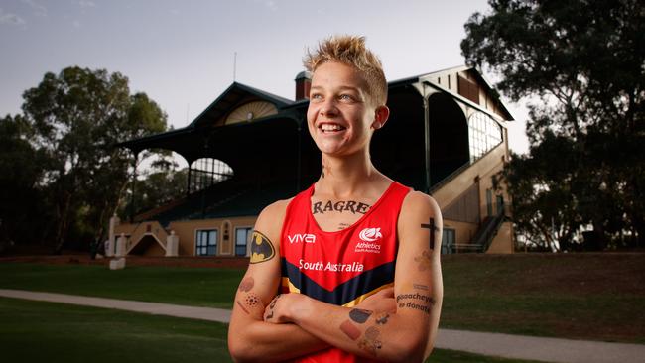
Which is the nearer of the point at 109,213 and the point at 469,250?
the point at 469,250

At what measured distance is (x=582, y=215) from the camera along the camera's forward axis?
2106 centimetres

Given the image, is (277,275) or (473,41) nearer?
(277,275)

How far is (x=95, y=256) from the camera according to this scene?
35.7 meters

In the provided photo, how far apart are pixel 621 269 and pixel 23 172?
4620 cm

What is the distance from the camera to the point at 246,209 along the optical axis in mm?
38656

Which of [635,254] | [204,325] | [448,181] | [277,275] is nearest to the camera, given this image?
[277,275]

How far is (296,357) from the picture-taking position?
1972 mm

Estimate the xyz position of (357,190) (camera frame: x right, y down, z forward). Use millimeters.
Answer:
(152, 41, 2166)

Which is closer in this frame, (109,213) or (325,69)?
(325,69)

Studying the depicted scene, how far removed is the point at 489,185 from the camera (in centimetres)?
3753

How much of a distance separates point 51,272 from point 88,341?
83.8 ft

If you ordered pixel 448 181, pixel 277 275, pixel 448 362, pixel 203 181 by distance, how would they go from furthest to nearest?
1. pixel 203 181
2. pixel 448 181
3. pixel 448 362
4. pixel 277 275

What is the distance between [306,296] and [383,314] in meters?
0.31

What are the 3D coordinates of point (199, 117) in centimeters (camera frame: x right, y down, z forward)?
(-888, -464, 3631)

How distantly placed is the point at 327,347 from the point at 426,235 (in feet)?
1.90

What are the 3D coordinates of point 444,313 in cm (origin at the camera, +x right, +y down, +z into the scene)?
(329, 359, 1359)

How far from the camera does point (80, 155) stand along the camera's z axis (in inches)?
1866

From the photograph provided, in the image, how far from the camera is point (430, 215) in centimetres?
200

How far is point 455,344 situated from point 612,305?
6.92 m

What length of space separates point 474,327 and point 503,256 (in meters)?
8.99

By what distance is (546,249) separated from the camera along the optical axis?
170 ft

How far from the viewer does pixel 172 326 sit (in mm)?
9969
